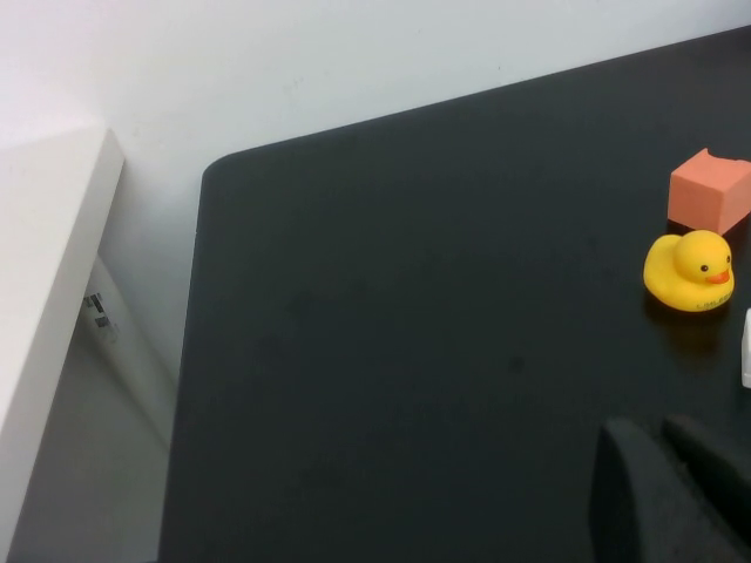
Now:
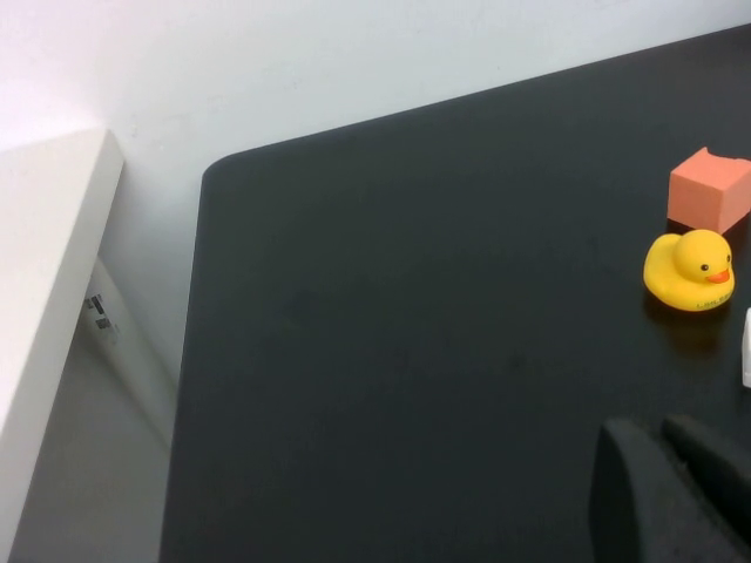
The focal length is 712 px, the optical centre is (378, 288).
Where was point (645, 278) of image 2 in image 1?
[645, 279]
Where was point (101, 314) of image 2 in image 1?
[100, 313]
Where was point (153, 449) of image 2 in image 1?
[152, 448]
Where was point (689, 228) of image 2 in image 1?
[689, 228]
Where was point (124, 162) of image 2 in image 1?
[125, 161]
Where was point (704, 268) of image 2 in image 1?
[704, 268]
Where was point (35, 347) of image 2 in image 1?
[35, 345]
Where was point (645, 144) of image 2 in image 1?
[646, 145]
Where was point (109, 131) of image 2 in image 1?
[109, 130]
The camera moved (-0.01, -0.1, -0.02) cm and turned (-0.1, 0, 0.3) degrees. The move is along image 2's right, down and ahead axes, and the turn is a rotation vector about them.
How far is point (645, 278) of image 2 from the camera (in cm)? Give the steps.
In image 1: (645, 279)
Lens distortion: small
Without the rotation = (645, 279) rotated by (0.1, 0, -0.3) degrees = (645, 276)
Shift in y = 276 - 278 = -2 px, too small to triangulate
Depth by eye ≈ 45.4 cm
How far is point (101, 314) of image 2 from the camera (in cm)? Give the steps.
In image 1: (100, 313)
Lens distortion: small
Without the rotation = (100, 313) rotated by (0.1, 0, -0.3) degrees = (100, 313)
Shift in x = 100 - 101 = -1 px, too small to triangulate
Depth by eye ≈ 80.1 cm
